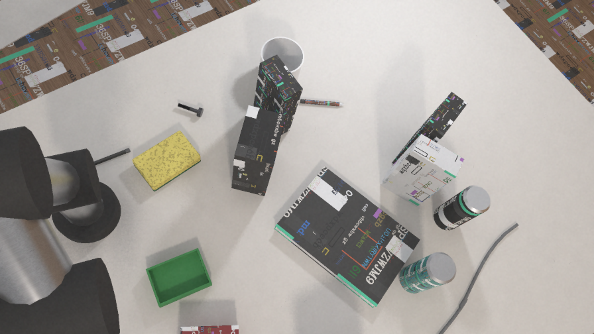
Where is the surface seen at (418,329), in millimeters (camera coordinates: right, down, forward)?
(226, 302, 865)

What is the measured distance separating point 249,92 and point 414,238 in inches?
17.90

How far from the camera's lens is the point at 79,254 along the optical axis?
820 millimetres

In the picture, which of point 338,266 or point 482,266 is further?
point 482,266

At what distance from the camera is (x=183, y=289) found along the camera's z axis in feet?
2.70

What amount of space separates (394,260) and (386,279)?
40mm

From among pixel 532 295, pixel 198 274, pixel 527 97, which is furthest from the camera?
pixel 527 97

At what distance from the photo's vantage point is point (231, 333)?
2.521 feet

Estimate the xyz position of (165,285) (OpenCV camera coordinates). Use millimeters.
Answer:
(-232, 209, 820)

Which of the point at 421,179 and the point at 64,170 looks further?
the point at 421,179

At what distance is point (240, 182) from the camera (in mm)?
871

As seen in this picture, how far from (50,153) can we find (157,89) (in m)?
0.24

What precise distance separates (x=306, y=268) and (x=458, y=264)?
30.7 cm

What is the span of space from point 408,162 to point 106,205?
0.54 meters

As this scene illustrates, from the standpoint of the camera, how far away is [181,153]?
893 mm

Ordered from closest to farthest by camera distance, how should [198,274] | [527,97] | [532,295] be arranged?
[198,274] → [532,295] → [527,97]

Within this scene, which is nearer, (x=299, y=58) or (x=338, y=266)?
(x=338, y=266)

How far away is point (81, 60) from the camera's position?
1732 mm

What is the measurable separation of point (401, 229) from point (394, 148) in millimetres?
185

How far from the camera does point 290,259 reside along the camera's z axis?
87.6 cm

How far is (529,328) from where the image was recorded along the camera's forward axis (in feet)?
2.95

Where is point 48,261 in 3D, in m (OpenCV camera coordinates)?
(-0.215, 0.082, 0.402)

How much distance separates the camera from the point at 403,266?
0.91 m
